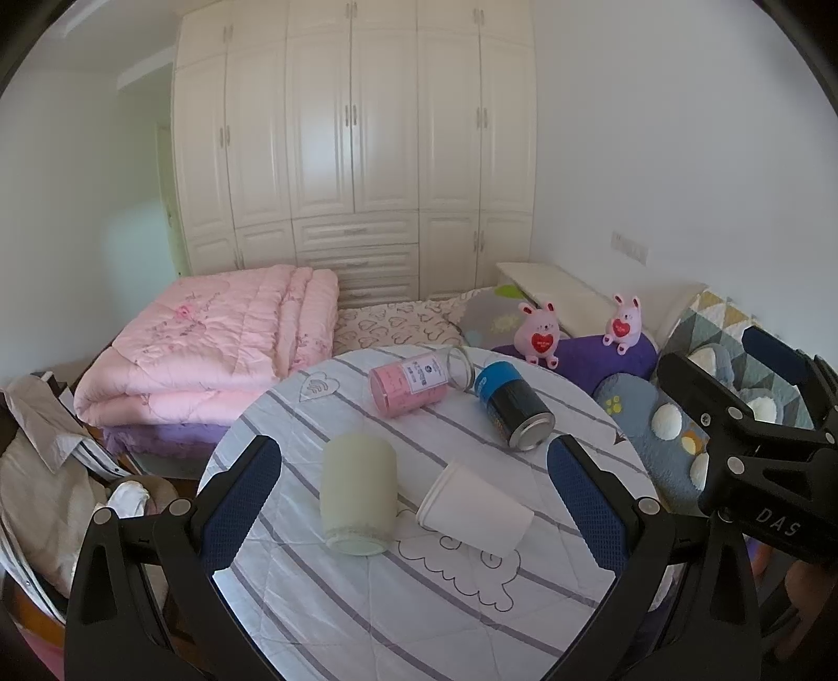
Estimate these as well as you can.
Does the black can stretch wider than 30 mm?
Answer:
yes
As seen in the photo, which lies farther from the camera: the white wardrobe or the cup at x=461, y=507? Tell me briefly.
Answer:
Farther: the white wardrobe
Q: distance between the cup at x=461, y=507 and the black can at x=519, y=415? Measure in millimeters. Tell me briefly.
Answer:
Close to 140 mm.
